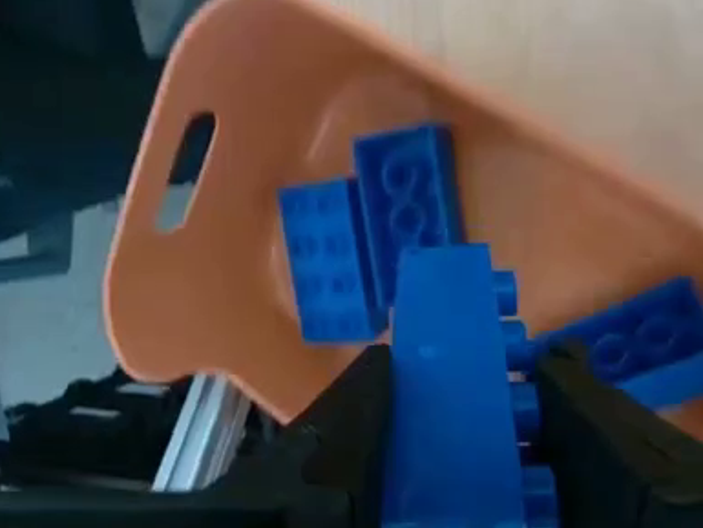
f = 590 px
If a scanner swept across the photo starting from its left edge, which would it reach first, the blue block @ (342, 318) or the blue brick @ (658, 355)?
the blue block

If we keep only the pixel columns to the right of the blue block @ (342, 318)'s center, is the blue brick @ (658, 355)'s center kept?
yes

